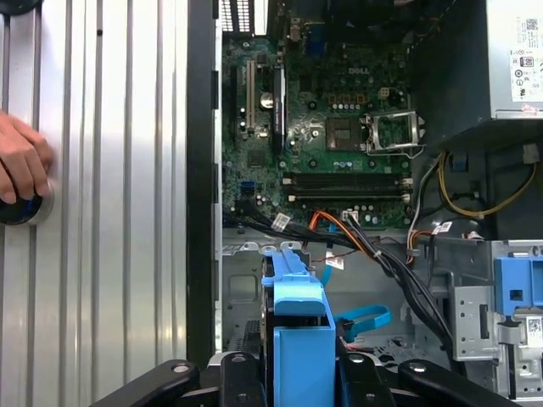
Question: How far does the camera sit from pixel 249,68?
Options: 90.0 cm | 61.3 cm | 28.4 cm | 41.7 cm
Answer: 41.7 cm

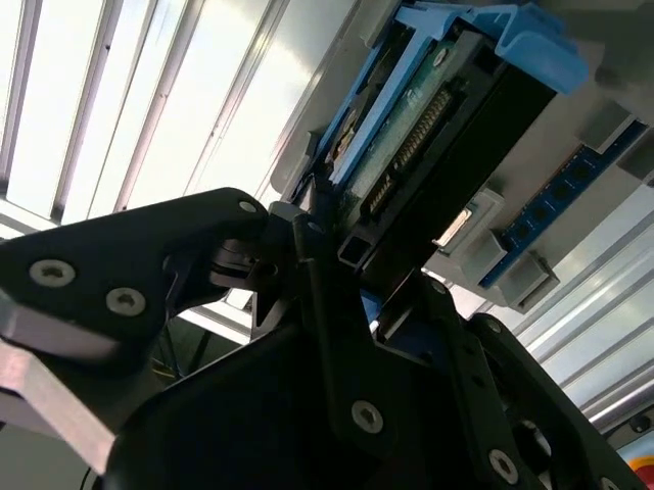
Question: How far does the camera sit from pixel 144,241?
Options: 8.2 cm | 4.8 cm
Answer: 8.2 cm

